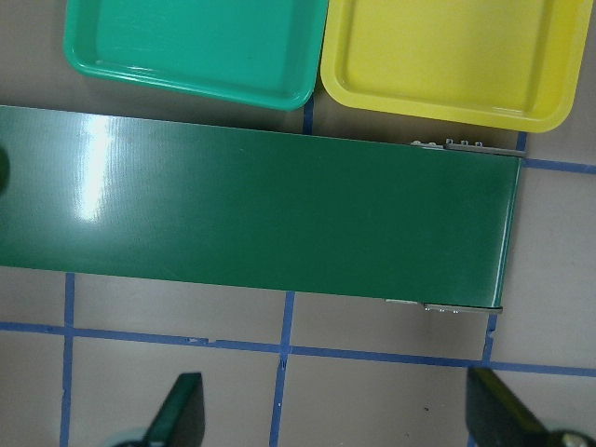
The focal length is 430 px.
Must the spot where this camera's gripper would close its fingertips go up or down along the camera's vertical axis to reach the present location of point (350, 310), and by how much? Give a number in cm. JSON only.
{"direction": "down", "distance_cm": 4.3}

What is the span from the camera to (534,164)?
481 millimetres

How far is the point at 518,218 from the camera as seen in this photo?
0.490 m

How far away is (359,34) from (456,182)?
18.5cm

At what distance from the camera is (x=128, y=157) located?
1.325ft

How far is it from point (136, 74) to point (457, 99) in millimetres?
338

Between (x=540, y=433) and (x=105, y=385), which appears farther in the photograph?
(x=105, y=385)

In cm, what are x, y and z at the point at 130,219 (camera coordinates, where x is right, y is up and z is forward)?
(-16.1, 0.4, 41.2)

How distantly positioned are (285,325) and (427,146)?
0.827 ft

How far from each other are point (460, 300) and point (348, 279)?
0.113 metres

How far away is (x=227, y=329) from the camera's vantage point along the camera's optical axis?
1.640ft

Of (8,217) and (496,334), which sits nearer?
(8,217)

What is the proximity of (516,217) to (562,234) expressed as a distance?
0.059m

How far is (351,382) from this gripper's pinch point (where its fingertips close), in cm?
37.9

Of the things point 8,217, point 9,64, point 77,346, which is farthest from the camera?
point 77,346

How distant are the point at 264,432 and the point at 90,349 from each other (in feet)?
0.744

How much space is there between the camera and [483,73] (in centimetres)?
46.4

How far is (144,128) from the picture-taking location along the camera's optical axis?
40.0 cm

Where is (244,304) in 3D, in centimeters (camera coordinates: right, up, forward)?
(-6.4, -9.3, 49.6)

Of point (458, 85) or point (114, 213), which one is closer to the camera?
point (114, 213)

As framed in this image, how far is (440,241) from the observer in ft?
1.377

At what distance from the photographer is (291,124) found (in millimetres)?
468

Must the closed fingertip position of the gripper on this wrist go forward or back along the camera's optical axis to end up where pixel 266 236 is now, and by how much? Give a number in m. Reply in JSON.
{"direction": "forward", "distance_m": 0.256}

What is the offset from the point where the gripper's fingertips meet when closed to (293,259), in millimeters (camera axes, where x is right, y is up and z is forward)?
(-18, 23, 259)

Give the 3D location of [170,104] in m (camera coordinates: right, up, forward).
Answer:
(-0.138, 0.127, 0.462)

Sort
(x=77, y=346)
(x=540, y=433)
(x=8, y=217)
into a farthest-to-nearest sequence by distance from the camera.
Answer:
1. (x=77, y=346)
2. (x=8, y=217)
3. (x=540, y=433)

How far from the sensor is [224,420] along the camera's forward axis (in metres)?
0.517
